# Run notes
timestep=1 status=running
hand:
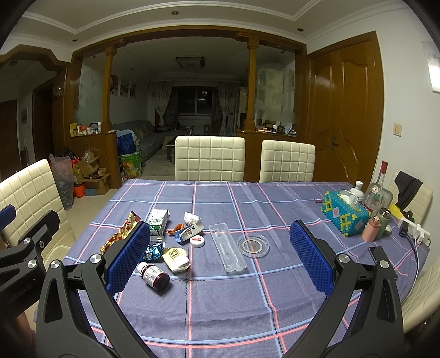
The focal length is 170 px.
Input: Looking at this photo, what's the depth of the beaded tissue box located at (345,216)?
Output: 0.46 m, roughly.
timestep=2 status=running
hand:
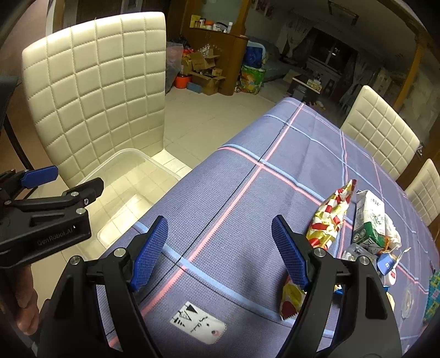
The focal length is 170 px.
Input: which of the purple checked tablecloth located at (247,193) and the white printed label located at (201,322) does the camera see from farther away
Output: the purple checked tablecloth
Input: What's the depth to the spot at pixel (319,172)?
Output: 0.26 m from the camera.
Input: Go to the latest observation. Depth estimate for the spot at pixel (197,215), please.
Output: It's about 0.17 m away.
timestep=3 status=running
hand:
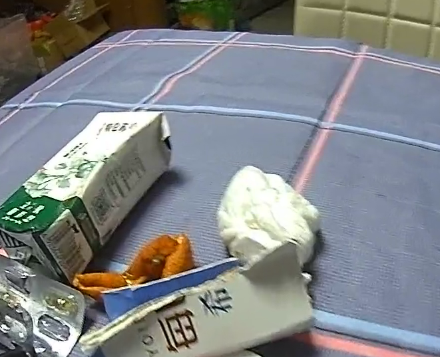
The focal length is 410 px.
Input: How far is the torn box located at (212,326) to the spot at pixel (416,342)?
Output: That's roughly 0.08 m.
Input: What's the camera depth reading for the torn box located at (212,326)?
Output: Around 0.13 m.
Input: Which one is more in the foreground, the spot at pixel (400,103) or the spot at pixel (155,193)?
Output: Pretty sure it's the spot at pixel (155,193).
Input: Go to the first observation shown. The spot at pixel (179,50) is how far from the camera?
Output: 2.74 m.
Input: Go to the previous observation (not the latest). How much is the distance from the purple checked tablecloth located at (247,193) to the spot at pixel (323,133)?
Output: I'd say 0.32 m.
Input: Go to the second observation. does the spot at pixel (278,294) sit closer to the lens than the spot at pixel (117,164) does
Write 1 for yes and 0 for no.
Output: 1
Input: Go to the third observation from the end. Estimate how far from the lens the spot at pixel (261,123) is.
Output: Around 2.57 m.
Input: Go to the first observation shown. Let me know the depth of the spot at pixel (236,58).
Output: 3.22 m, roughly.
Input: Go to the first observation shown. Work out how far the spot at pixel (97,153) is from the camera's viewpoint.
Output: Looks like 2.03 m.
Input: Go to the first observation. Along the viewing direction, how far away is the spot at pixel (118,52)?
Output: About 2.24 m.
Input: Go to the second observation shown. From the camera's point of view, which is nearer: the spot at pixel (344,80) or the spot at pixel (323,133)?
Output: The spot at pixel (323,133) is the nearer one.
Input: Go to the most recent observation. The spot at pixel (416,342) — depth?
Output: 0.14 m.
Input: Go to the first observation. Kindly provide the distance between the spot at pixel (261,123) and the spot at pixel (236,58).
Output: approx 1.99 m
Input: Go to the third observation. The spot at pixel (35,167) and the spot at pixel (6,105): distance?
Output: Around 0.18 m, point to point.
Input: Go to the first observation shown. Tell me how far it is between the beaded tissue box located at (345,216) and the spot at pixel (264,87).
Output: Roughly 2.40 m.
